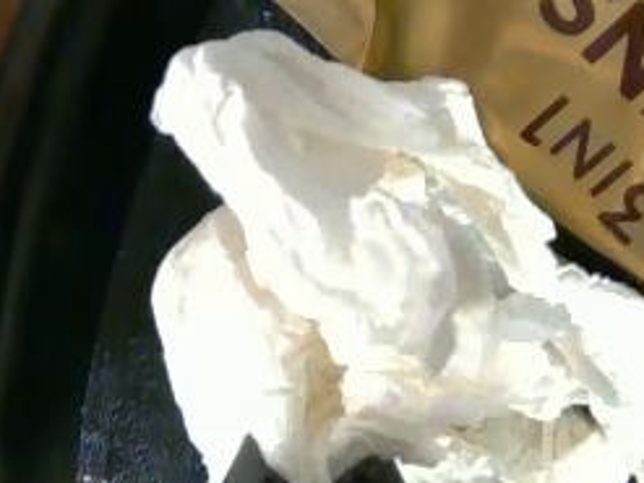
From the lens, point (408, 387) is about 3.4 in away.
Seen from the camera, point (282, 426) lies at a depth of 3.2 in.
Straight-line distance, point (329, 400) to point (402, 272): 0.6 in.
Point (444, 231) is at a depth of 3.4 in.
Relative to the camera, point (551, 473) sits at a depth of 3.8 in.
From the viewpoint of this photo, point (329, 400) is 3.3 in away.
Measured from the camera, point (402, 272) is 3.3 in away.
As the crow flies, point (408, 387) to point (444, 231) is 0.6 in.
